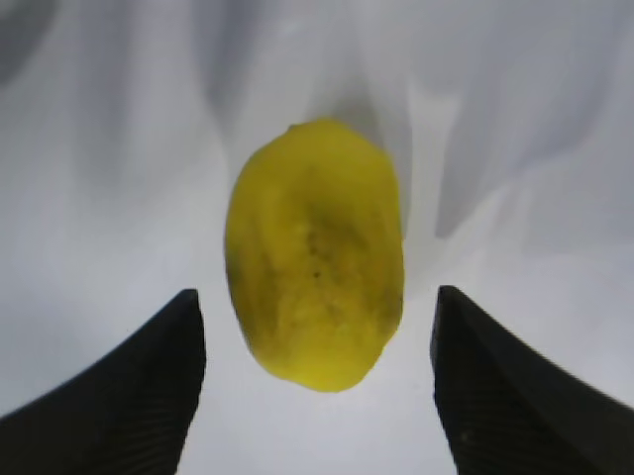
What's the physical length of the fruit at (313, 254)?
My estimate is 6.9 centimeters.
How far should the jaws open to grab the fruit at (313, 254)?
Approximately 4.4 centimeters.
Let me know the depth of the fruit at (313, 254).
About 10.9 centimeters from the camera.
